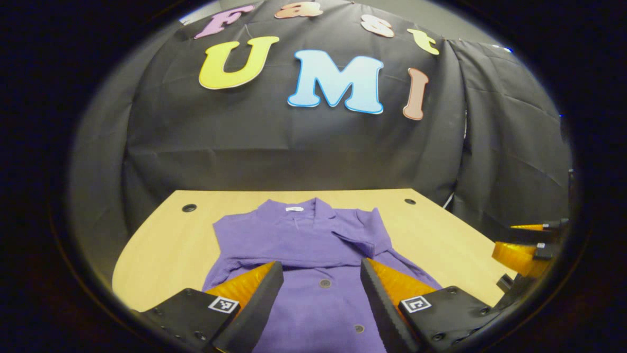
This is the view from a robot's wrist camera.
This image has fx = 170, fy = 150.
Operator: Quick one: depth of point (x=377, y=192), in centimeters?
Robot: The camera is 78.8 cm from point (x=377, y=192).
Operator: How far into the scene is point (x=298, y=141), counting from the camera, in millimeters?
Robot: Looks like 683 mm.
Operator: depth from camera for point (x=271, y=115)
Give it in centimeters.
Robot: Estimated at 63.6 cm.
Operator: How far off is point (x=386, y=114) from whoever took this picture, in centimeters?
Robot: That's 69.7 cm.
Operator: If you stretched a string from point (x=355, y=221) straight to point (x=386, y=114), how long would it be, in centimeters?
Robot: approx 57.2 cm
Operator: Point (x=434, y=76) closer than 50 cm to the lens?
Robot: No.
